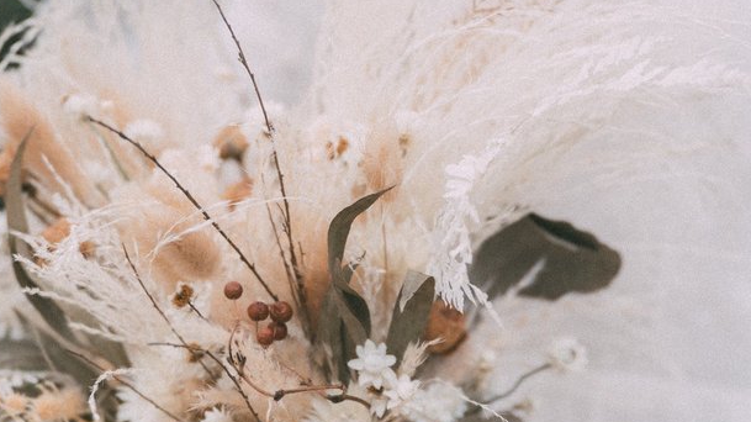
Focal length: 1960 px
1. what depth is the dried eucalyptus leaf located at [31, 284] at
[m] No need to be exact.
Its depth is about 0.68m.
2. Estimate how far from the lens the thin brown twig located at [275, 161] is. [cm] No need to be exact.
That's 64cm.
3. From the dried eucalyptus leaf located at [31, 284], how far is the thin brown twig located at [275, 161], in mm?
It's about 102mm.
